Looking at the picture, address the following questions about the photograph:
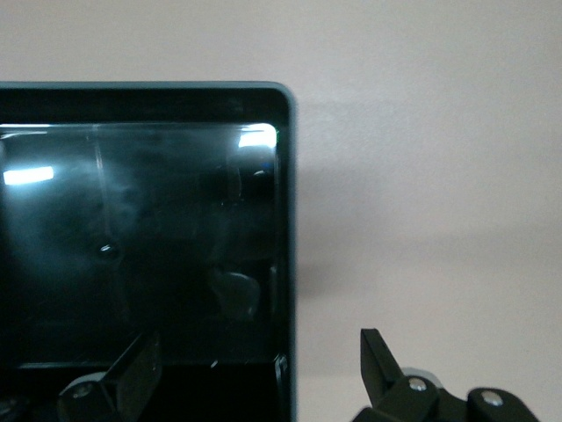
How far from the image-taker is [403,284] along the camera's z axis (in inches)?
12.36

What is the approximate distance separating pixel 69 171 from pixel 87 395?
245 millimetres

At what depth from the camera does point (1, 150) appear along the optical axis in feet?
0.943

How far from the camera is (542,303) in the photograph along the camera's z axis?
320 millimetres

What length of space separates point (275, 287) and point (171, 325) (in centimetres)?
10.4

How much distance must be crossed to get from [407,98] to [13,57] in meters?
0.327

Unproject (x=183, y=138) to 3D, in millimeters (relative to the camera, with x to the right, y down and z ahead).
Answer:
(-85, -63, 290)

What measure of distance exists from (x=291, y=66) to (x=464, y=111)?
15.3 centimetres

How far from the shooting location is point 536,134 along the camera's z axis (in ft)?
0.967

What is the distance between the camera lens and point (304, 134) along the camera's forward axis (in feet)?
0.953

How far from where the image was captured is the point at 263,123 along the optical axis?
11.18 inches

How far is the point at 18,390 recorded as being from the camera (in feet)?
1.010

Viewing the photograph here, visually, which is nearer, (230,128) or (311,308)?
(230,128)

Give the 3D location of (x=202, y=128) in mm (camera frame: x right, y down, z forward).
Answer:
(-69, -71, 289)

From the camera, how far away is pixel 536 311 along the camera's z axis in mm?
322

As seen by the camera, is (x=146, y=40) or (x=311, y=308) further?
(x=311, y=308)

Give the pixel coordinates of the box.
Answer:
(286,221)

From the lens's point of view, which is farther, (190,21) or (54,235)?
(54,235)
